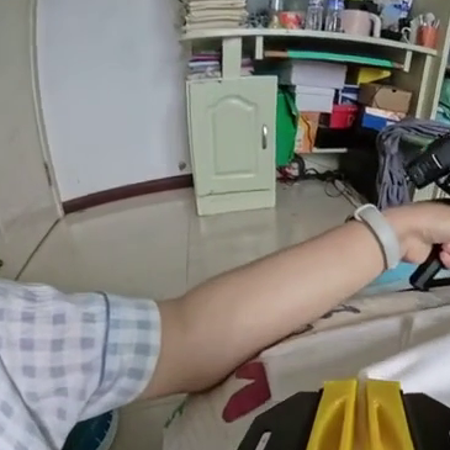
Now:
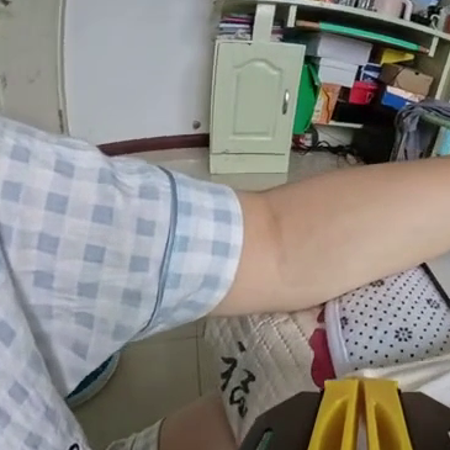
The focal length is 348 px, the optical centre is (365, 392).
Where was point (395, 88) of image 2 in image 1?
[374, 108]
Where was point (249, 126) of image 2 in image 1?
[231, 164]
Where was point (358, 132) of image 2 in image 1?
[343, 157]
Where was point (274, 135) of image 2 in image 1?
[257, 170]
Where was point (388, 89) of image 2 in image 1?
[368, 110]
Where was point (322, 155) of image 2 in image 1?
[311, 183]
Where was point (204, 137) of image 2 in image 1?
[189, 178]
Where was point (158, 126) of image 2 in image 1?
[145, 170]
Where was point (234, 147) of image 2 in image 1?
[219, 187]
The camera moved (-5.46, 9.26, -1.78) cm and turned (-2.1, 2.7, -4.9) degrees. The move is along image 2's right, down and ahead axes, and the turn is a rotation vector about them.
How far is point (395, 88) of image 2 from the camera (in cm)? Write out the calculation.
Same point in image 1: (374, 108)
Lens distortion: too large to triangulate
Depth by eye ≈ 148.6 cm
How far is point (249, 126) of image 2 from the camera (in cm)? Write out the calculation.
Same point in image 1: (231, 164)
Lens distortion: too large to triangulate
Depth by eye ≈ 142.3 cm
